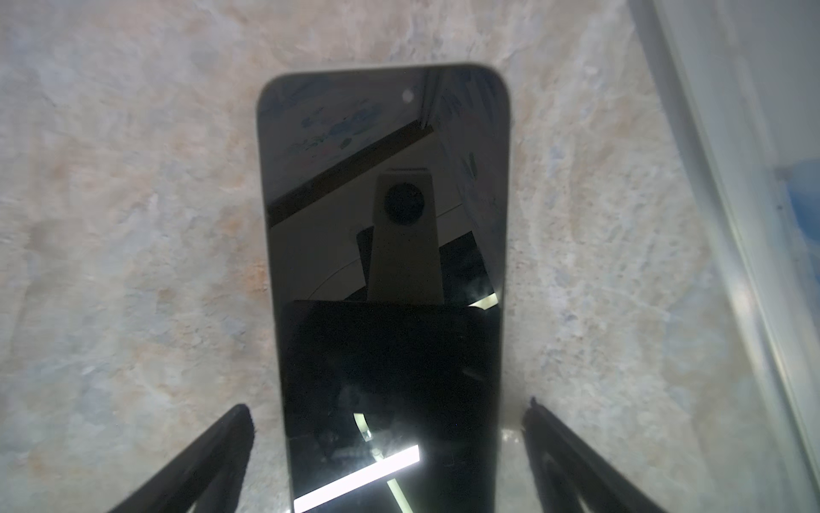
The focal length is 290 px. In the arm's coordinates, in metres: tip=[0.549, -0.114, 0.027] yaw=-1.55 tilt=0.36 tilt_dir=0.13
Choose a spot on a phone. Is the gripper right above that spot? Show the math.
Phone: at (383, 266)
Where the gripper would land: (385, 416)
Error right in the picture ≈ 0.000 m
Error up in the picture ≈ 0.047 m
Picture right, in the arm's axes = (cos(yaw), sin(yaw)) = (cos(-1.55), sin(-1.55)) = (0.021, -1.000)
Picture up, in the arm's axes = (-sin(yaw), cos(yaw)) = (1.000, 0.021)
Move = error right × picture right + error up × picture up = 0.000 × (0.021, -1.000) + 0.047 × (1.000, 0.021) = (0.047, 0.001) m
Goal = tip + move = (0.549, -0.114) + (0.047, 0.001) = (0.596, -0.113) m
Distance to move = √(0.047² + 0.001²) = 0.047 m
Lined up (within 0.02 m)? 0.047 ≥ 0.02, so no
